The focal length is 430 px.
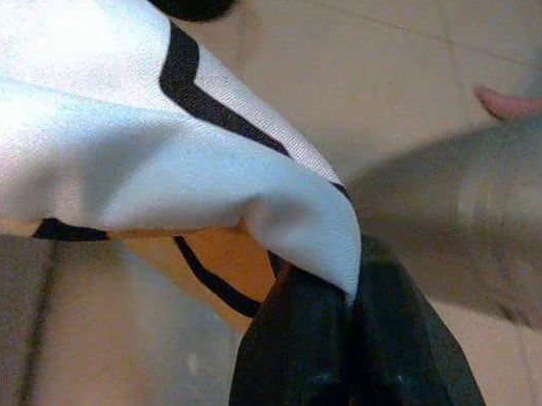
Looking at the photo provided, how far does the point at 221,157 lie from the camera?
2.71 inches

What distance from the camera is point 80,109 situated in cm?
6.7

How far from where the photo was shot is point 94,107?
0.068 metres

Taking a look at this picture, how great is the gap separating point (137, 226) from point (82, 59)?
0.098 feet

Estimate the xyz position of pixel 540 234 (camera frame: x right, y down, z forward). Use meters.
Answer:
(0.100, 0.012, 0.150)

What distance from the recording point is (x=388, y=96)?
90.2cm

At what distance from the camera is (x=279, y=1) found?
0.924 meters

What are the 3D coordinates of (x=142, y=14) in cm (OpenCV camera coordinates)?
(-2.4, -3.5, 8.2)

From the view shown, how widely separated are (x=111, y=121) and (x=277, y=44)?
872 millimetres

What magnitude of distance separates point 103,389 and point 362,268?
594mm

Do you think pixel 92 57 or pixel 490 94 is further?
pixel 490 94

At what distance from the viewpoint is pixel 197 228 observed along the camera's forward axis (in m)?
0.073

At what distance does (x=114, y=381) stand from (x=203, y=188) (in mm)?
593

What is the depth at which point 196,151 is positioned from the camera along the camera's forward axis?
0.068 meters

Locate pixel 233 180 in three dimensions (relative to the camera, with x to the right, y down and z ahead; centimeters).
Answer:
(-0.6, -0.3, 6.8)

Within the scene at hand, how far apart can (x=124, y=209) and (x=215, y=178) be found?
0.048 feet

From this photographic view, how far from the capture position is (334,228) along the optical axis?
2.74 inches

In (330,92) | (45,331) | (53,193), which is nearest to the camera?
(53,193)

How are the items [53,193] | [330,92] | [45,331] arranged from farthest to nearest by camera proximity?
[330,92] > [45,331] > [53,193]

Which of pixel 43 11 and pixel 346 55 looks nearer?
pixel 43 11

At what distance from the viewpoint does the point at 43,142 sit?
0.063 meters

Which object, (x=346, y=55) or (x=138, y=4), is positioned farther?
(x=346, y=55)

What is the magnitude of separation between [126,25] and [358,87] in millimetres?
861
